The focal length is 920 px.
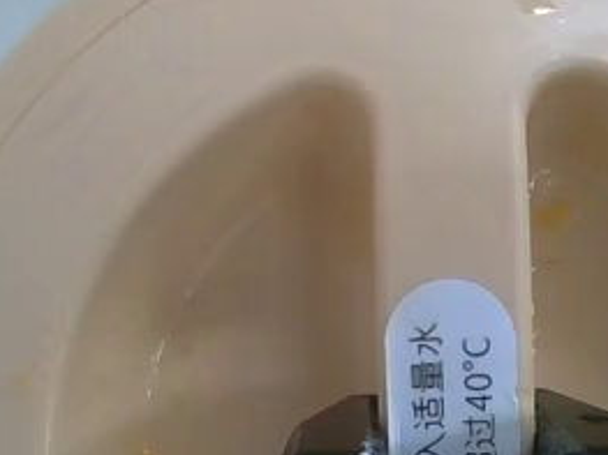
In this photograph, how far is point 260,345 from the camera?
0.380 ft

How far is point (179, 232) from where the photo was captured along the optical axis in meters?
0.112

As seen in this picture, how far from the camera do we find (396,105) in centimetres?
10.6

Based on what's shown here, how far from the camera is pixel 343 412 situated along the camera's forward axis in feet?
0.289

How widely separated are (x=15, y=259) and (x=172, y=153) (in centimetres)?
2.2

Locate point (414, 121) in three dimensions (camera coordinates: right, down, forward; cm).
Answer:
(1.2, -1.2, 10.4)

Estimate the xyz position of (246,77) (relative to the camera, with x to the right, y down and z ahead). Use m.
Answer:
(-0.007, -0.017, 0.111)

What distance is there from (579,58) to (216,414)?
0.203 feet

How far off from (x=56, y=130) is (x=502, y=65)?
2.05 inches

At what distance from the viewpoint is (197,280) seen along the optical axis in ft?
0.380

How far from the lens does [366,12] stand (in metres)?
0.111

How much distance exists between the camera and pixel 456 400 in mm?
85

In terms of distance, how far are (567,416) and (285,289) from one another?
4.3 cm

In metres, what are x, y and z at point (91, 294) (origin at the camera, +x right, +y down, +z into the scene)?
(-0.024, 0.008, 0.106)

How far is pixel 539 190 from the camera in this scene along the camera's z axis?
4.61 inches

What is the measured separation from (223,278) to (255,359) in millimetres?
11

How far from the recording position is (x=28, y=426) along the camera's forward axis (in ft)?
0.336
